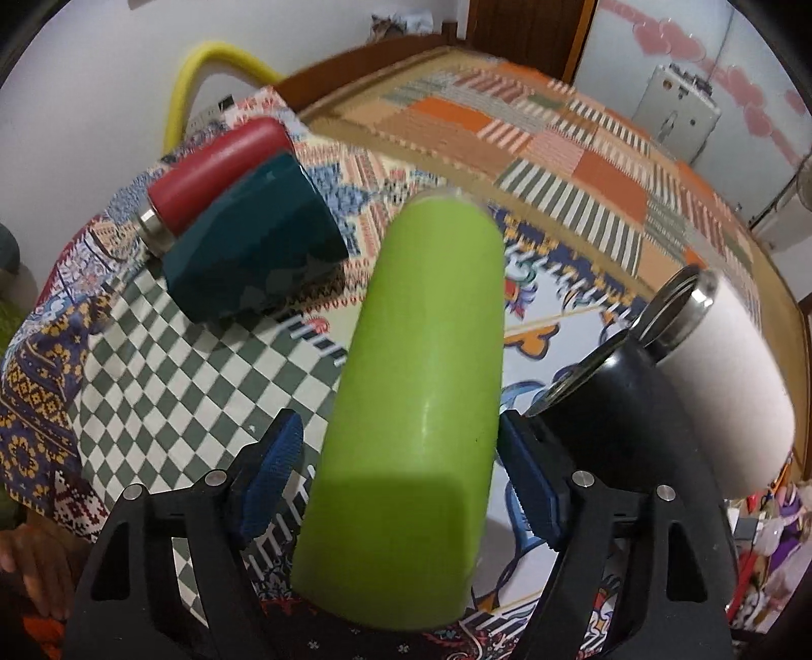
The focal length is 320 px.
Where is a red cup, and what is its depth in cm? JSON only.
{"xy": [218, 178], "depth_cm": 16.2}
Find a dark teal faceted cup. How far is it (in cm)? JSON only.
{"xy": [254, 254], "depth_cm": 12.1}
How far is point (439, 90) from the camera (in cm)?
61.6
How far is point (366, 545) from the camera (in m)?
0.068
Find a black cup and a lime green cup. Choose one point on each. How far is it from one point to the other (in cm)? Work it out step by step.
Black cup: pixel (604, 401), depth ≈ 9.2 cm
Lime green cup: pixel (421, 386), depth ≈ 8.9 cm
Difference across the image ≈ 6.7 cm
Depth difference = 9.2 − 8.9 = 0.3 cm
Straight-line distance = √(difference across the image² + depth difference²) = √(6.7² + 0.3²) = 6.7 cm
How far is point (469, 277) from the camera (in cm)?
10.9
